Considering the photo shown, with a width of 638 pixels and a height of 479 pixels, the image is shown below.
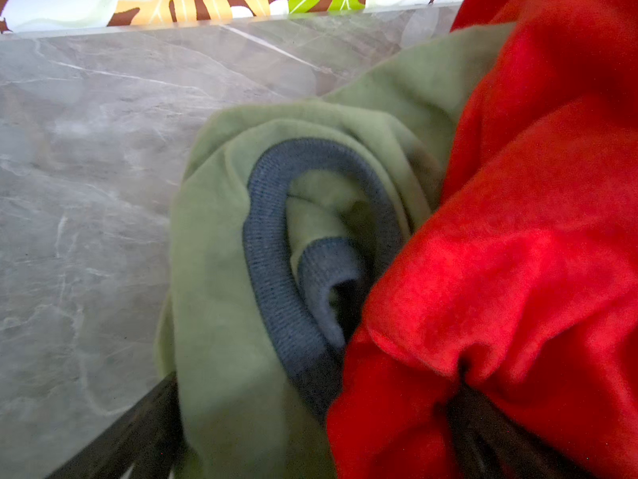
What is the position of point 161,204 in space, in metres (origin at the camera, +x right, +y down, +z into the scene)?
(-0.112, -0.023, 0.189)

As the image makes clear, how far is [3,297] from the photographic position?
0.15 m

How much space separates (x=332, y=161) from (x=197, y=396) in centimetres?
7.3

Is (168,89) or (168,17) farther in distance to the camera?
(168,17)

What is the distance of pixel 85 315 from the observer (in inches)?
6.15

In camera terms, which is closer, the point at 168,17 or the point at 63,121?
the point at 63,121

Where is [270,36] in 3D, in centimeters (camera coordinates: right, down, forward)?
(-5.1, -19.9, 27.9)

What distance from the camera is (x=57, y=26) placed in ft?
0.84

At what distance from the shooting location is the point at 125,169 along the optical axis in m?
0.20

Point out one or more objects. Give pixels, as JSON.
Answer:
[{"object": "blue-grey ribbed band", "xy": [270, 256]}, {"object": "olive-green garment", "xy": [225, 290]}]

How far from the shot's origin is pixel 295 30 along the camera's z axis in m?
0.29

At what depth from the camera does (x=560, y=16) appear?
0.214 feet

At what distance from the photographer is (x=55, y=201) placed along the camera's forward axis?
0.18m

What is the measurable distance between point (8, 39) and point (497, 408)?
0.40 metres

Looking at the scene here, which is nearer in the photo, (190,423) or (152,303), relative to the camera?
(190,423)

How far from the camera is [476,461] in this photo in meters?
0.07

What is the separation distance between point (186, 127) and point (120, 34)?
12.1 cm

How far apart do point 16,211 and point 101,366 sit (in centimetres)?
11.3
